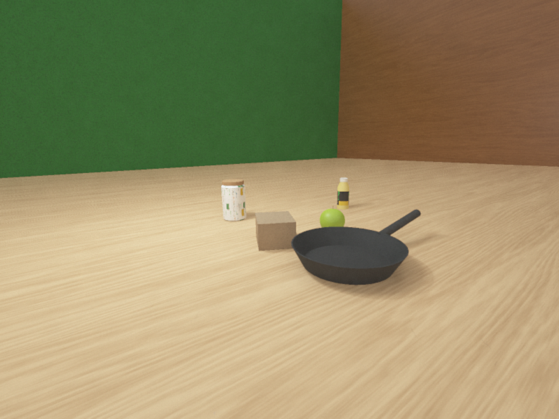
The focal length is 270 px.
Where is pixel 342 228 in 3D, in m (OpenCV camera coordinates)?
(0.160, 0.047, 0.680)

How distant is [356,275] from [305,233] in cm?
20.3

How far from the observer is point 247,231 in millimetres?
800

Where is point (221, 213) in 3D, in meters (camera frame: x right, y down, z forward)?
(-0.225, 0.015, 1.021)

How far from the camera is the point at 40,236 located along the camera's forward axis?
788mm

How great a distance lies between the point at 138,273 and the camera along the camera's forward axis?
0.546 metres

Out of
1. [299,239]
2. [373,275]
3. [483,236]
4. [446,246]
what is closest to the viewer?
[373,275]

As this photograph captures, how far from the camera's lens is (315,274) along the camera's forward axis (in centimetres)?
51.7

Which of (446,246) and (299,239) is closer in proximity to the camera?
(299,239)

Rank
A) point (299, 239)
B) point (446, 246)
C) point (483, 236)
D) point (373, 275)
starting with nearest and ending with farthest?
point (373, 275), point (299, 239), point (446, 246), point (483, 236)

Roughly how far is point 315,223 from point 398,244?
331 mm

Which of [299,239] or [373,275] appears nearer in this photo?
[373,275]

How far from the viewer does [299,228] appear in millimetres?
825

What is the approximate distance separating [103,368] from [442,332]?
17.06 inches

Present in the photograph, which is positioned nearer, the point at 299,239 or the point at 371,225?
the point at 299,239

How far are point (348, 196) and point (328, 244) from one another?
1.400 ft

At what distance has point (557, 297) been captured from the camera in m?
0.438

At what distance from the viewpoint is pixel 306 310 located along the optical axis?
1.361ft

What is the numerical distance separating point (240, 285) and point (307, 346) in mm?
188

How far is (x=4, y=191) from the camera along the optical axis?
5.378 feet

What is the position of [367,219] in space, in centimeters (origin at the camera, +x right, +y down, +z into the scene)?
(29.9, 3.4, 90.3)

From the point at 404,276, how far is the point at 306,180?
1.432m

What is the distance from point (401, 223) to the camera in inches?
26.38
